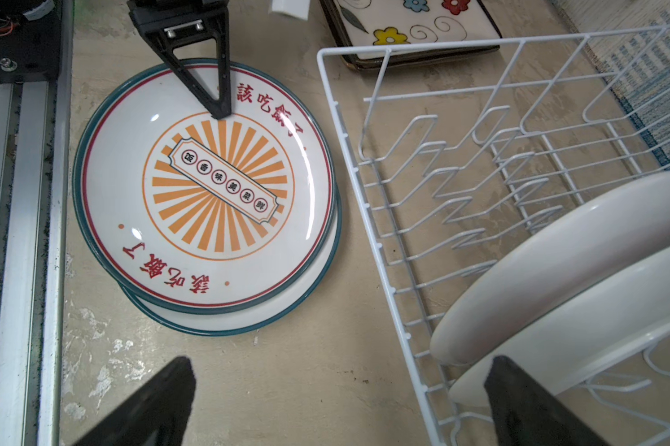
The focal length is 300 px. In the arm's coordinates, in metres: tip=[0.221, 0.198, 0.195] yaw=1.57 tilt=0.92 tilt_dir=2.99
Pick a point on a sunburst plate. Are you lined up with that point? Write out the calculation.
Sunburst plate: pixel (203, 191)
Going straight down, the gripper lands at: (298, 364)
Gap right in the image ≈ -0.091 m
Gap up in the image ≈ 0.131 m
Image right, in the arm's axes = (cos(yaw), sin(yaw)) = (cos(1.57), sin(1.57)) = (0.001, 1.000)
Image up, in the arm's axes = (-sin(yaw), cos(yaw)) = (-1.000, 0.001)
Move = gap right · image right + gap up · image up = -0.091 · (0.001, 1.000) + 0.131 · (-1.000, 0.001) = (-0.131, -0.091) m
Target = tip + move = (0.221, 0.198) + (-0.131, -0.091) = (0.090, 0.107) m
Length of the move = √((-0.131)² + (-0.091)²) = 0.160 m
Lined up (within 0.02 m)? 0.160 ≥ 0.02, so no
